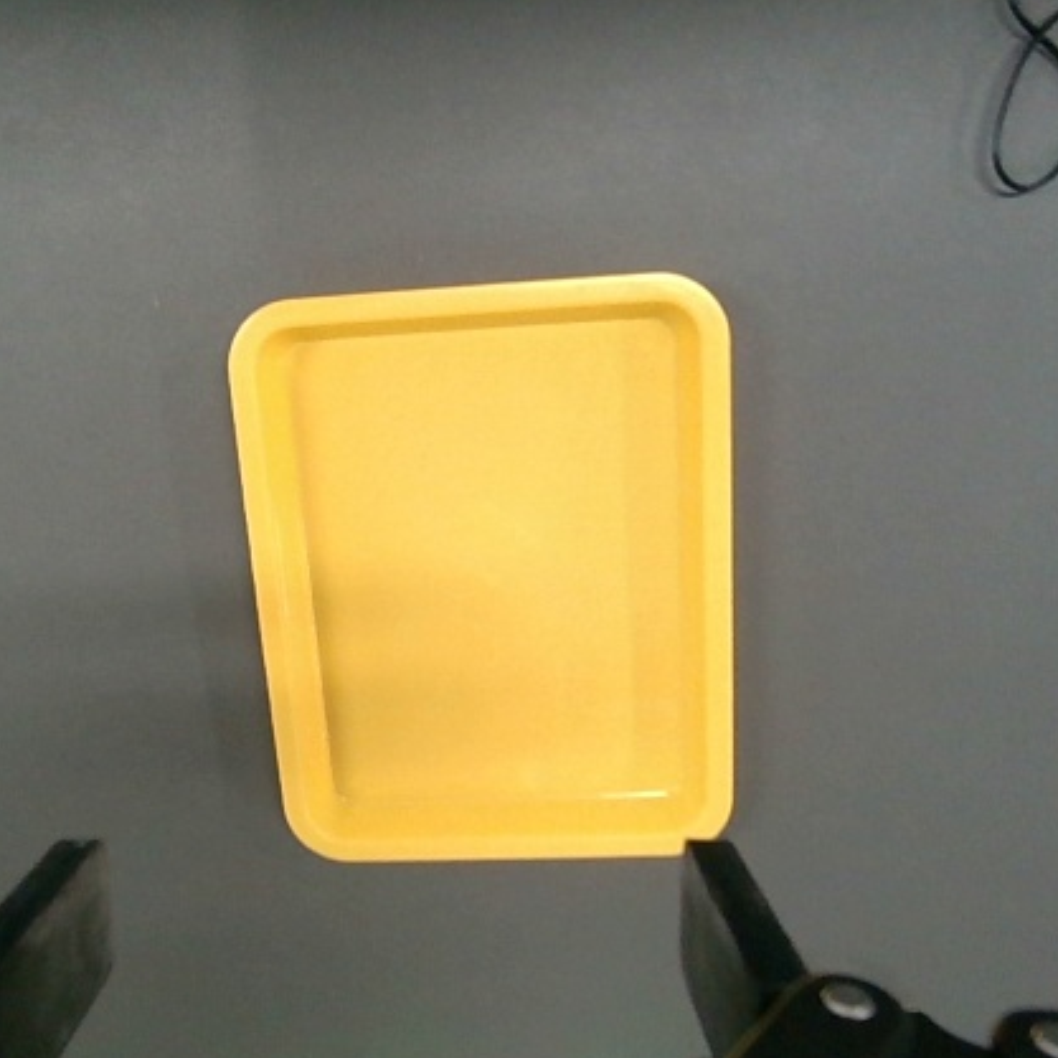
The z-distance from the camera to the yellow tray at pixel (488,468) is 22.1 inches.
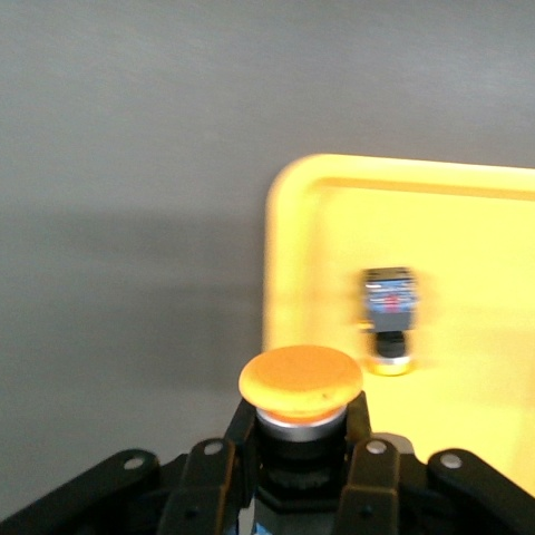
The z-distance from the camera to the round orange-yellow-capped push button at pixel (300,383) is 5.1 inches.
